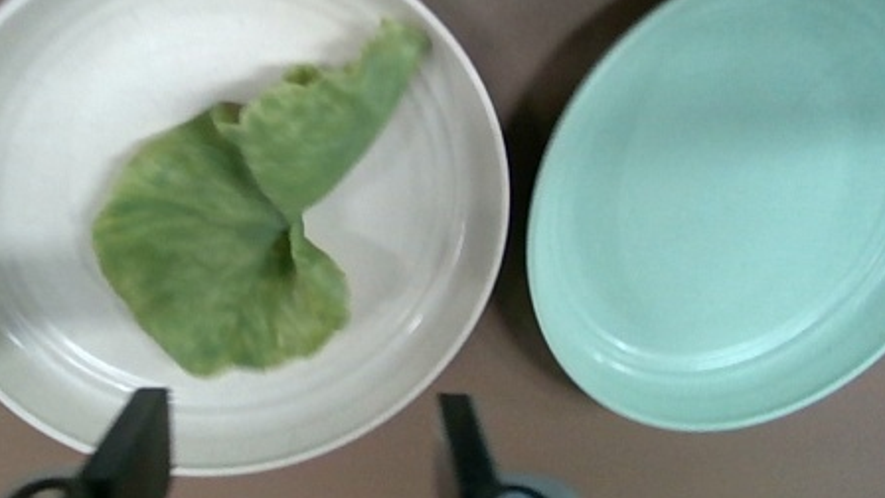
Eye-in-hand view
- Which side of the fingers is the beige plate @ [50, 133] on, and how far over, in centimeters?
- 8.9 centimeters to the left, more or less.
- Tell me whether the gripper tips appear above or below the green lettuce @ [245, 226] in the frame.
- The gripper tips appear below the green lettuce @ [245, 226] in the frame.
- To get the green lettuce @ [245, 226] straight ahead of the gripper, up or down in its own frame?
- Shift up.
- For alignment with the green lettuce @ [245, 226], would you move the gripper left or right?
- Left, that's it.
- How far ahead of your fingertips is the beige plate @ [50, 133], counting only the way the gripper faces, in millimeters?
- It's 94 millimeters.
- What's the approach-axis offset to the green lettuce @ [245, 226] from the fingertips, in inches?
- Looks like 4.2 inches.
